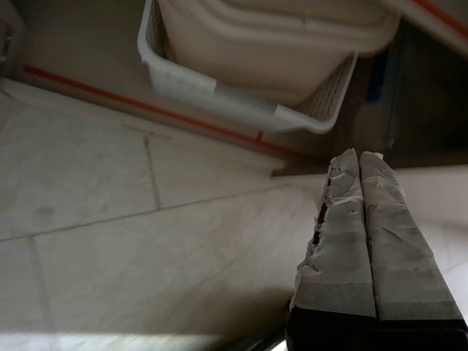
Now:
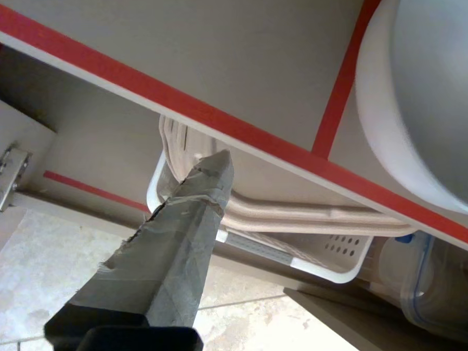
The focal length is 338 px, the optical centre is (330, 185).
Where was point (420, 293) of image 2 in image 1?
[391, 143]
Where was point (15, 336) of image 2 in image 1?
[29, 232]
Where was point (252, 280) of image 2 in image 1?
[241, 176]
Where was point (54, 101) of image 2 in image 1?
out of view
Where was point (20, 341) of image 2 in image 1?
[34, 236]
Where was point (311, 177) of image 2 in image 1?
out of view
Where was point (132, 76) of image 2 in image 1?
out of view
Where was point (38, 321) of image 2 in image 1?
[47, 218]
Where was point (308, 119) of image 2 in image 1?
out of view
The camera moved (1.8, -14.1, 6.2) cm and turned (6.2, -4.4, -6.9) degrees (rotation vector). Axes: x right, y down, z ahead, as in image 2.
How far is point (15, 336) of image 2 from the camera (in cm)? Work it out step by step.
Same point in image 1: (29, 232)
Lens distortion: too large to triangulate
Depth by eye ≈ 48.1 cm
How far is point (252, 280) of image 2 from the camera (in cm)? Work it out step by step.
Same point in image 1: (241, 176)
Lens distortion: small
Without the rotation = (241, 176) rotated by (-6.2, 4.4, 6.9) degrees = (268, 203)
Disparity in y = 203 - 280 = -77 px
Pixels from centre = 203 - 185 = 18 px
Depth = (focal length · move down - pixels from centre · move ahead) / disparity = (338 · (-14.1) - 18 · 6.2) / (-77) = (-4765.8 - 111.6) / (-77) = -4877.4 / (-77) = 63.3 cm
